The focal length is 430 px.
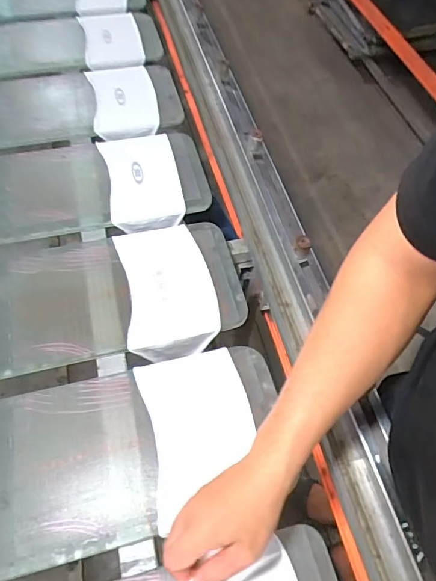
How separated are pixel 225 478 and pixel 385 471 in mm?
212

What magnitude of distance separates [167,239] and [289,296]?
0.721 feet

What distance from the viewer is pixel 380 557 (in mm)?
479

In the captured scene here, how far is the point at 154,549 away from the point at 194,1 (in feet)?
3.733

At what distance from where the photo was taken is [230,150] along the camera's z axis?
2.699ft

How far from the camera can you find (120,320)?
0.614 m

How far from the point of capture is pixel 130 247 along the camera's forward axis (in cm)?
69.1

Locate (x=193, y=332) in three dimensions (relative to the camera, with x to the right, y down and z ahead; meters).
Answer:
(-0.035, 0.060, 0.617)

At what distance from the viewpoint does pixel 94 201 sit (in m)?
0.732

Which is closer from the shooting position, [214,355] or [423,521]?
[423,521]

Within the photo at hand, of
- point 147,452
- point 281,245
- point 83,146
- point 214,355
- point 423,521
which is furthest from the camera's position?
point 83,146

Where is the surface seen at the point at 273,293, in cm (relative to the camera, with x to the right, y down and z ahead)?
(8.5, 0.5, 65.6)

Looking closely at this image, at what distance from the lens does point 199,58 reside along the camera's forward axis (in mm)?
947

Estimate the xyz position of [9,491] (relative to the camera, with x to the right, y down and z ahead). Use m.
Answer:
(-0.241, 0.233, 0.495)

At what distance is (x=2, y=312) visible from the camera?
2.002ft

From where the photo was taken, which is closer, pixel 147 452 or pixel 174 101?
pixel 147 452

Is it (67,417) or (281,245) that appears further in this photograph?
(281,245)

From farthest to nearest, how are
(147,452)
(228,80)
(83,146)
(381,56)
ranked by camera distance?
(381,56), (228,80), (83,146), (147,452)

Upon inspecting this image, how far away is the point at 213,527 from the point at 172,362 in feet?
0.816

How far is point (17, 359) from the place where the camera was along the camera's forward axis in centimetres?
57.9

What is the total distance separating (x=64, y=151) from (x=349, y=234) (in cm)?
128.4

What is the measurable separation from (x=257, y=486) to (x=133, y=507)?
184mm

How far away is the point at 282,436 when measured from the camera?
39.3cm
